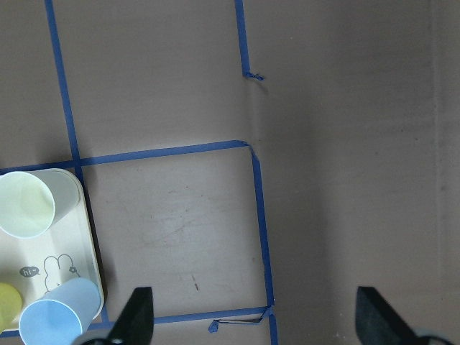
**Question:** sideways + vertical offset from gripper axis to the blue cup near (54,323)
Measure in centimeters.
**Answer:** left 25 centimeters, then down 17 centimeters

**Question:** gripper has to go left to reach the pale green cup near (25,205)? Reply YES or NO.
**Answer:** YES

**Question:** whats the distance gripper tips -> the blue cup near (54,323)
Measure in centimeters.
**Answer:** ~41 centimeters

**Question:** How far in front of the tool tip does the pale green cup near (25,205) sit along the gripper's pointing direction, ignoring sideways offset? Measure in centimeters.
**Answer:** ~29 centimeters

